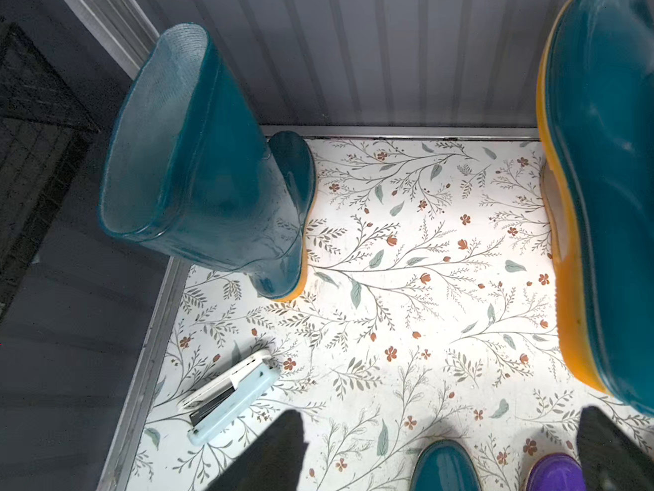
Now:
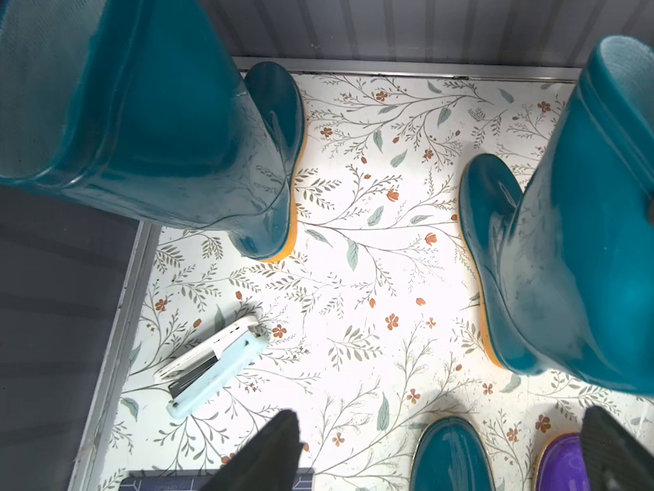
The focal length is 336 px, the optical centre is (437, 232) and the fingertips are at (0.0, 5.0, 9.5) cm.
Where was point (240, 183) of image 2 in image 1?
[265, 233]
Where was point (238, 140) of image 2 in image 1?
[265, 197]
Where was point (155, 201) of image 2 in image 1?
[204, 249]
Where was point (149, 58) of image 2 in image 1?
[211, 143]
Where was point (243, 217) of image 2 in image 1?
[265, 261]
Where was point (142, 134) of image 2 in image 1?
[203, 197]
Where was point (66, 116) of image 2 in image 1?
[161, 188]
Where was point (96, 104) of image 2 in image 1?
[178, 178]
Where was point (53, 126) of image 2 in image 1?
[147, 196]
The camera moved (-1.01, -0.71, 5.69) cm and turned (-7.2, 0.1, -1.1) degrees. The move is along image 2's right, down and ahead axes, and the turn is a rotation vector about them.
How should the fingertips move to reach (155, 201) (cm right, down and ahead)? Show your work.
Match in image 1: (204, 249)
Lens distortion: small
Corrected for the turn = (204, 249) rotated by (7.2, -0.1, 1.1) degrees = (203, 202)
Parallax in x = 203 - 155 = 48 px
Pixels from centre = 203 - 437 = -234 px
Depth = (focal length * move right - pixels from centre * move ahead) / parallax = (336 * (-1.01) - (-234) * 5.69) / 48 = (-339.36 - (-1331.46)) / 48 = 992.1 / 48 = 20.7 cm
Right of the camera ≈ -17.5 cm
Down from the camera ≈ -1.8 cm
From the fingertips = (right, down, depth) - fingertips = (-17.5, -1.8, 20.7) - (0.0, 5.0, 9.5) = (-17.5, -6.8, 11.2) cm
Would the fingertips close on that exact spot? no
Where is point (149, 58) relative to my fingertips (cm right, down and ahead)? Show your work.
Match in image 1: (211, 143)
Lens distortion: small
Corrected for the turn = (211, 143) rotated by (7.2, -0.1, 1.1) degrees = (202, 91)
Parallax in x = 202 - 149 = 53 px
Pixels from centre = 202 - 437 = -235 px
Depth = (focal length * move right - pixels from centre * move ahead) / parallax = (336 * (-1.01) - (-235) * 5.69) / 53 = (-339.36 - (-1337.15)) / 53 = 997.79 / 53 = 18.8 cm
Right of the camera ≈ -16.2 cm
Down from the camera ≈ -9.2 cm
From the fingertips = (right, down, depth) - fingertips = (-16.2, -9.2, 18.8) - (0.0, 5.0, 9.5) = (-16.2, -14.2, 9.3) cm
Would the fingertips close on that exact spot? no
